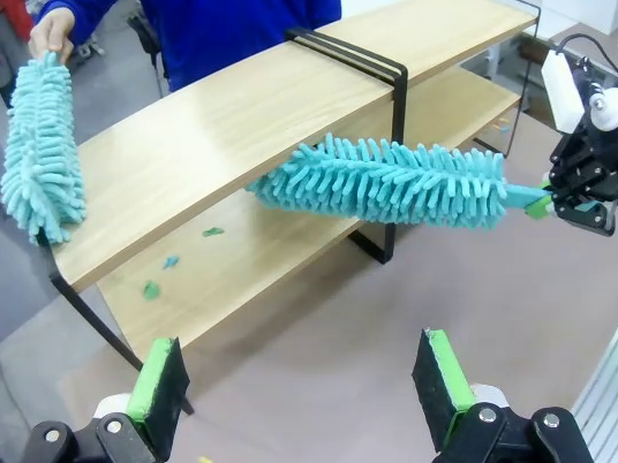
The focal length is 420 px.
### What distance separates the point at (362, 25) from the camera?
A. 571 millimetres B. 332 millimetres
A

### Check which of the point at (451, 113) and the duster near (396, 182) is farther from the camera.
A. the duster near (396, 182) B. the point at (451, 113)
B

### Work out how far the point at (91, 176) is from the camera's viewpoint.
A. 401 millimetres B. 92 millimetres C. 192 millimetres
A

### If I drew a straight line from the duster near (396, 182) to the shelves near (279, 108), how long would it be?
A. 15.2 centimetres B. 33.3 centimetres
A

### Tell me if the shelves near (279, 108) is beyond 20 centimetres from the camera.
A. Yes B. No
A

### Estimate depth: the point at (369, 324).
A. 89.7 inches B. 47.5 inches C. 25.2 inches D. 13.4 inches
C

